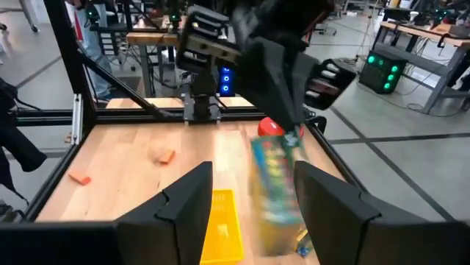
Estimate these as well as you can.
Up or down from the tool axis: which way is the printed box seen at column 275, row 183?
Down.
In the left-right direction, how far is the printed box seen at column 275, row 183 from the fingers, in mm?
20 millimetres to the right.
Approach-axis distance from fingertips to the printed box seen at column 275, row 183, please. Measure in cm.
About 5 centimetres.
